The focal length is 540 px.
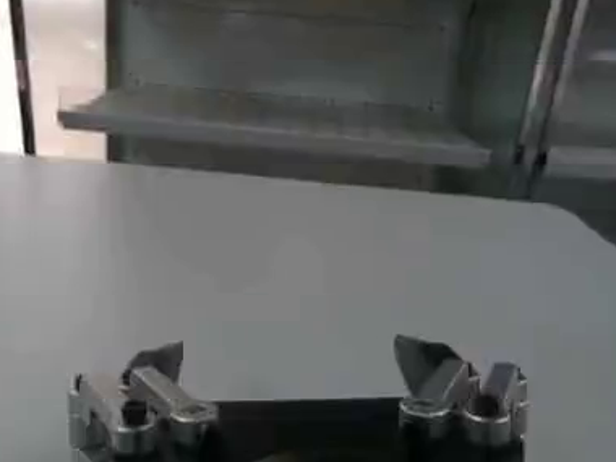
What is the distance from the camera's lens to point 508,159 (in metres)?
1.09

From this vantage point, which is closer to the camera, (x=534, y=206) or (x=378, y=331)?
(x=378, y=331)

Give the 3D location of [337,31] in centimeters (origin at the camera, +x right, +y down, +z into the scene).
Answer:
(7.5, -51.0, 139.0)

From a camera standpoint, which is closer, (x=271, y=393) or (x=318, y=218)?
(x=271, y=393)

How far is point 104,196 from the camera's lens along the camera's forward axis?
491 mm

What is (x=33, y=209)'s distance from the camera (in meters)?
0.44

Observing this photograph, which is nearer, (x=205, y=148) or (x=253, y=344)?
(x=253, y=344)

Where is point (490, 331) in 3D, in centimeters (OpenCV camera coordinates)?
(11.1, 6.1, 33.2)

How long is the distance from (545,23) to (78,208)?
2.753 feet

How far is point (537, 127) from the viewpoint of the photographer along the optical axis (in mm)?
1003

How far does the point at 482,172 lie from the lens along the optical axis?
125.2 centimetres

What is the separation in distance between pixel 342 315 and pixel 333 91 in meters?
1.20

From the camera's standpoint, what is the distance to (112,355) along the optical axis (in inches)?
10.72

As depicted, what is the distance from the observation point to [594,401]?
0.912 feet

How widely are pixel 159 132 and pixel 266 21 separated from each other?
47.1cm

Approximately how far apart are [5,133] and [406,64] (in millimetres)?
1330

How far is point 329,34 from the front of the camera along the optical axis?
1.39 meters

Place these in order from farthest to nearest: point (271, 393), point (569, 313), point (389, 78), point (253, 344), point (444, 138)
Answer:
point (389, 78) > point (444, 138) > point (569, 313) > point (253, 344) > point (271, 393)

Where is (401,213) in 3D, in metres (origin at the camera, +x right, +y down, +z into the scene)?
(0.089, -0.017, 0.523)

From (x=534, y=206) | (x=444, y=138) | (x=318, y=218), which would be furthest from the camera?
(x=444, y=138)

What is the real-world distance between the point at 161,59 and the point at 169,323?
1.27 m

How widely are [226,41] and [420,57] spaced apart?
50.7cm

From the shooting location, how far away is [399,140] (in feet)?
3.74
